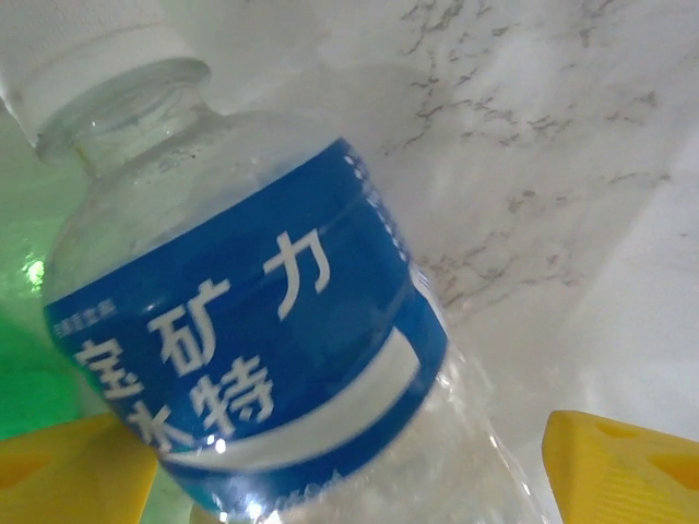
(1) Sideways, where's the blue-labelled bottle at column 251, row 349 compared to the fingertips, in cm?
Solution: 1.5 centimetres left.
